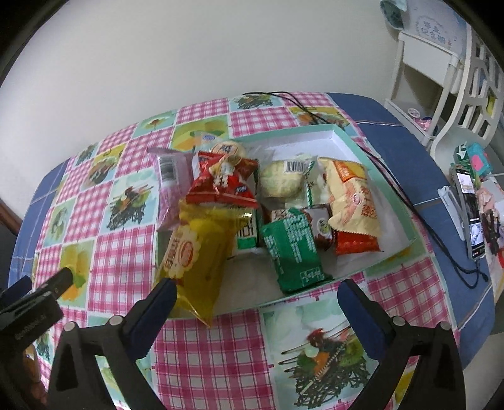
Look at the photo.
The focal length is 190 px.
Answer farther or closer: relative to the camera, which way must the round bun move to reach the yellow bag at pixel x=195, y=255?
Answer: closer
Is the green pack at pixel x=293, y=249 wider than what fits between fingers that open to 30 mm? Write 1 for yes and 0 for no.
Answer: 1
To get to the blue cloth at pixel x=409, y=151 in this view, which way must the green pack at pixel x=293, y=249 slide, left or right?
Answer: right
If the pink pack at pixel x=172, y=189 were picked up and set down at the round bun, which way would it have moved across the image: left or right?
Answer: right
